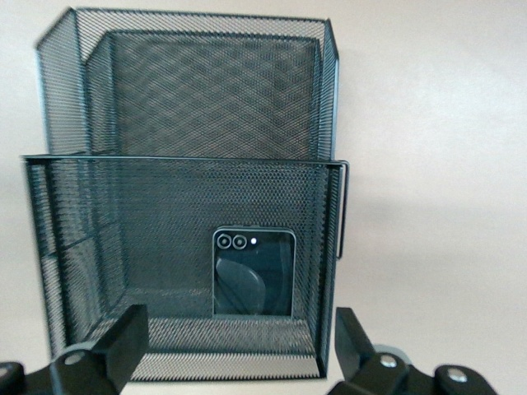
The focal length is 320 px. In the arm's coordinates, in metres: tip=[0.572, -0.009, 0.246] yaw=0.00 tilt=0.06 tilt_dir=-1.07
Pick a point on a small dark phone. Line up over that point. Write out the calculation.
Small dark phone: at (253, 258)
Where the gripper would land: (248, 248)
Error right in the picture ≈ 0.004 m
Error up in the picture ≈ -0.010 m
Picture right, in the arm's axes = (cos(yaw), sin(yaw)) = (cos(0.00), sin(0.00)) = (1.000, 0.000)
Picture up, in the arm's axes = (-sin(yaw), cos(yaw)) = (0.000, 1.000)
Move = error right × picture right + error up × picture up = 0.004 × (1.000, 0.000) + (-0.010) × (0.000, 1.000) = (0.004, -0.010) m
New position = tip + move = (0.572, -0.009) + (0.004, -0.010) = (0.576, -0.019) m
Length of the move = √(0.004² + (-0.010)²) = 0.011 m
Lined up already (within 0.02 m)? 0.011 < 0.02, so yes
